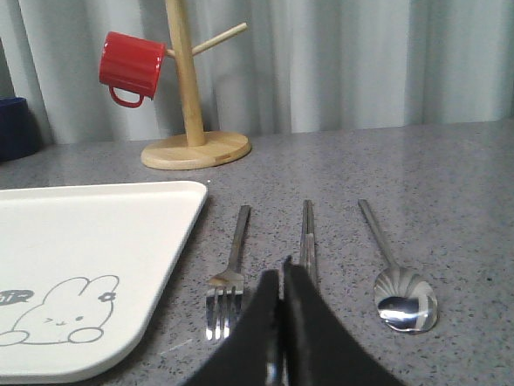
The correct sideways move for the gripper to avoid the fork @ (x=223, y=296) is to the right.
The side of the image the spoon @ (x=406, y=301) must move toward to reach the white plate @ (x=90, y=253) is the left.
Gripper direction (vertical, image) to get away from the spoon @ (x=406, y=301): up.
